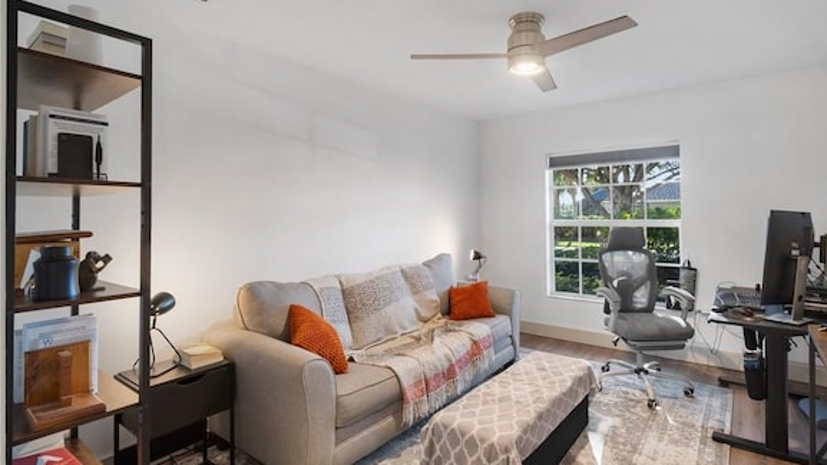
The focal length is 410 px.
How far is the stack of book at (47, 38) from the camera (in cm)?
139.4
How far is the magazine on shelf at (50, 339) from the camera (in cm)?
137.3
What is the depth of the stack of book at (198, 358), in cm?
206.1
